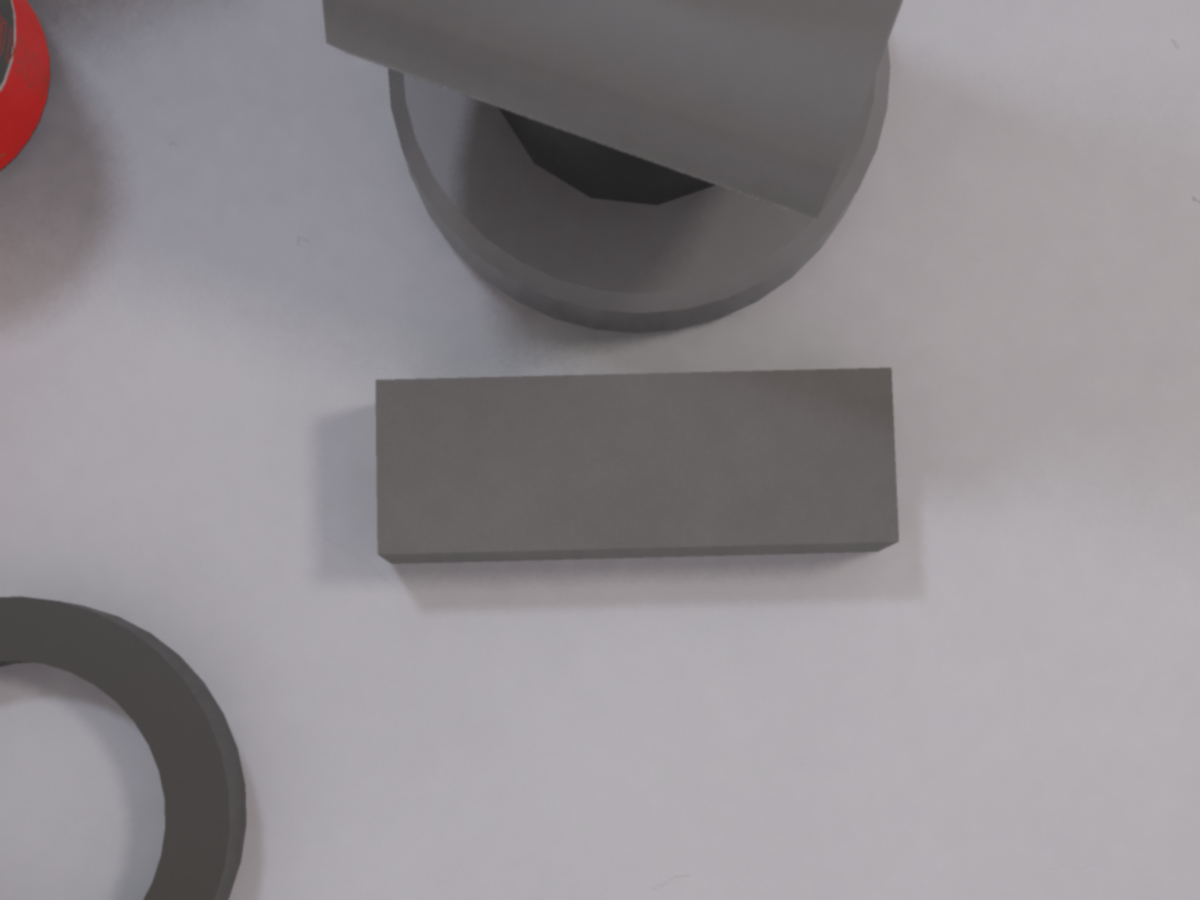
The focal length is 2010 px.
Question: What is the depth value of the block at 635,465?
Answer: Around 0.478 metres

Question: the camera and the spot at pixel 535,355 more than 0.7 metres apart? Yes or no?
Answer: No

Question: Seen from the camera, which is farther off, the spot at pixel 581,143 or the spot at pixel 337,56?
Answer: The spot at pixel 337,56

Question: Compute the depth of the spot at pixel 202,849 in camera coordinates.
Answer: Around 0.477 metres

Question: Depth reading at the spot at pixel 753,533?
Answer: Around 0.476 metres

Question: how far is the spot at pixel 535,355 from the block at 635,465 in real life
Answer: Around 0.053 metres

